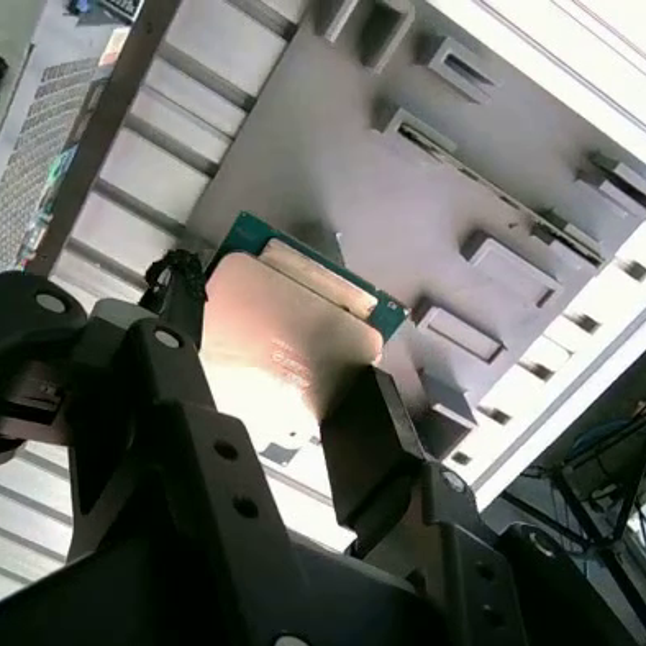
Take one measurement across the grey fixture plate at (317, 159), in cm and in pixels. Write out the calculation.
Actual span ≈ 21.6 cm
Edges: (269, 79), (559, 312)
Apparent span = sqrt((559 - 269)^2 + (312 - 79)^2) = 372 px
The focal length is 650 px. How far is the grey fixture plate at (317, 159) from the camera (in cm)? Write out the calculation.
Depth = focal length * actual span / apparent span = 650 * 21.6 / 372 = 37.7 cm
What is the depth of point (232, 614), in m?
0.066
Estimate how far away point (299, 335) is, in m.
0.150
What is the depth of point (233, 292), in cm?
14.4
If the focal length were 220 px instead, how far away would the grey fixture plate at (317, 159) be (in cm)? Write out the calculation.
Depth = focal length * actual span / apparent span = 220 * 21.6 / 372 = 12.8 cm
